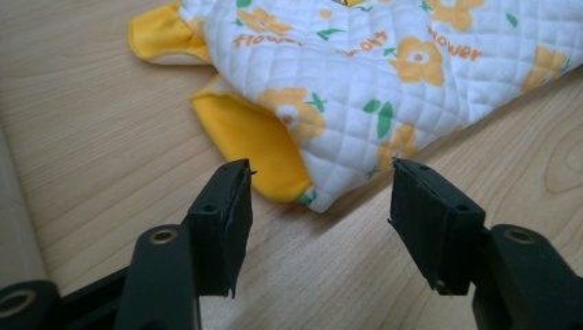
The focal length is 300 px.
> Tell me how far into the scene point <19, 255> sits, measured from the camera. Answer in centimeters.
The range from the camera to point <19, 255> is 10.5 centimeters.
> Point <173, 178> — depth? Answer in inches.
Relative to the camera, point <173, 178> sits at a depth of 5.5 inches.
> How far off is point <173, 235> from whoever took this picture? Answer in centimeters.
Point <173, 235> is at a depth of 6.6 centimeters.
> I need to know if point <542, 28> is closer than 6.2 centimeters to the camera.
No
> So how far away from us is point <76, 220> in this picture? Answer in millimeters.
From the lens, point <76, 220> is about 128 millimeters away.
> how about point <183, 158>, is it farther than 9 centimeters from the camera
Yes
